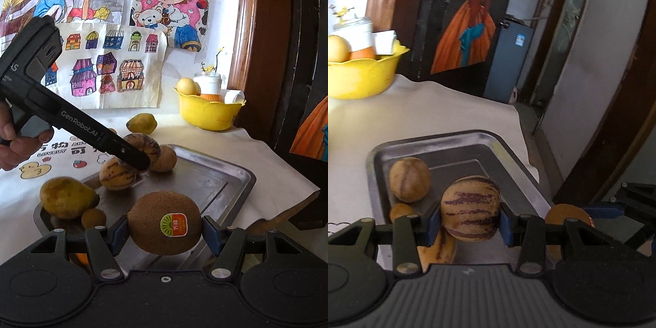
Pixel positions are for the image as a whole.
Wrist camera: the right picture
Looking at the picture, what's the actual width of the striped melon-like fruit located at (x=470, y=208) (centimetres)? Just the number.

3.9

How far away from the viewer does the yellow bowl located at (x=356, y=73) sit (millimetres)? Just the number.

306

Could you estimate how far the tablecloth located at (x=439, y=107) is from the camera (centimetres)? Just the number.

41.7

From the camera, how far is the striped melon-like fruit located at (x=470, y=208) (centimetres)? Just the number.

12.9

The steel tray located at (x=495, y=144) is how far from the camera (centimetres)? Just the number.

32.3

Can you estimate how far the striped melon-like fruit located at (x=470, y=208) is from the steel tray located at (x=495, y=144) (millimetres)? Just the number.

205

